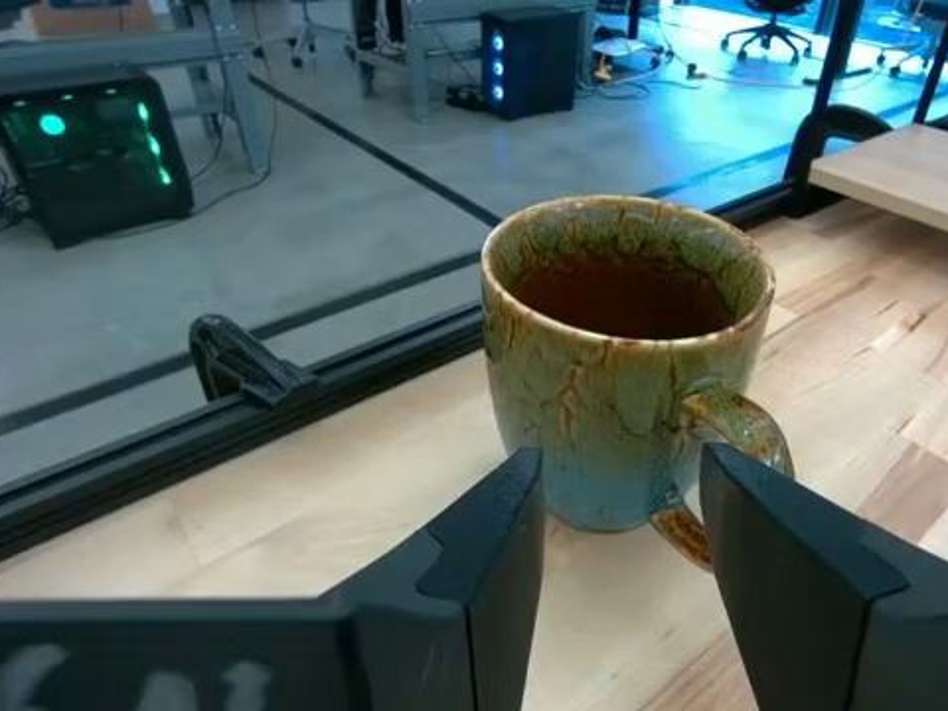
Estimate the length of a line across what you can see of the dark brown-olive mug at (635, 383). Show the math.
Physical span ≈ 12.6 cm
Edge pixels: (618, 197), (649, 523)
Span in pixels = √((649 − 618)² + (523 − 197)²) = 327 px
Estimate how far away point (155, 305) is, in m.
1.80
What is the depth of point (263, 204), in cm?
236.3
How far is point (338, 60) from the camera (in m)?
3.99
